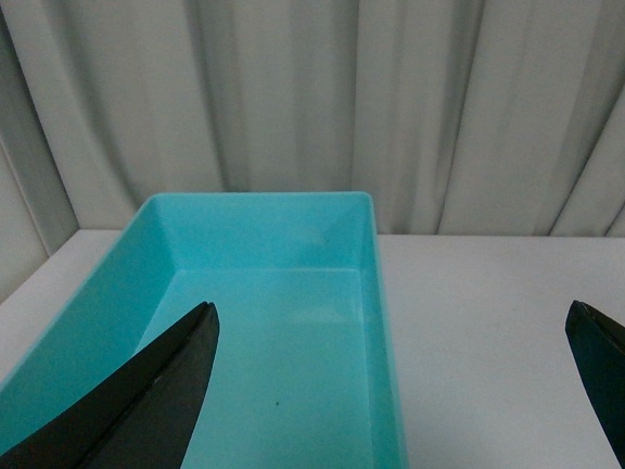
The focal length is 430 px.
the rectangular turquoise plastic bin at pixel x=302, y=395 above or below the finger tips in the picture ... below
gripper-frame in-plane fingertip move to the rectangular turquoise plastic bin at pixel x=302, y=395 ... 4.8 cm left; 25.5 cm down
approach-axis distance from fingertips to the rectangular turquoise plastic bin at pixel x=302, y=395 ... 17.0 cm
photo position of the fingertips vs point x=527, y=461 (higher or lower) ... higher
